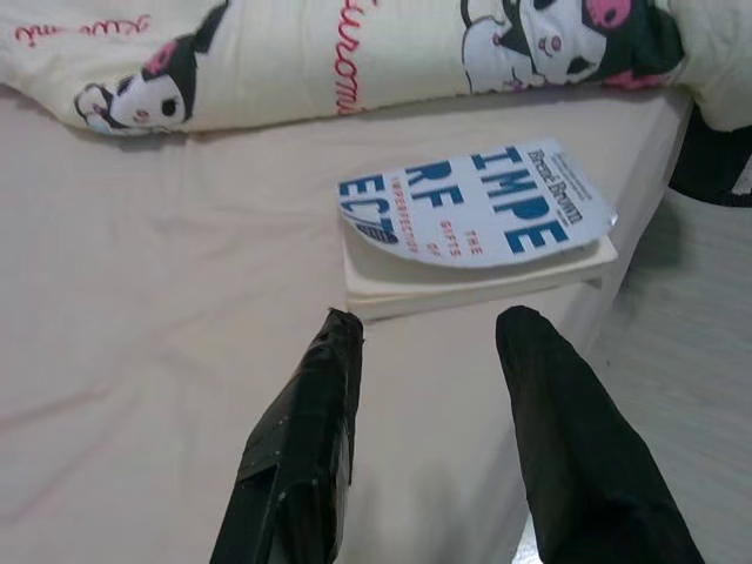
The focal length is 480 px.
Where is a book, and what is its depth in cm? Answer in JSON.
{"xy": [505, 222], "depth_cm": 37.2}
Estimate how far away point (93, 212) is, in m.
0.498
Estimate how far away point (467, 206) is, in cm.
39.2
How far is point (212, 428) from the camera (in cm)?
34.4
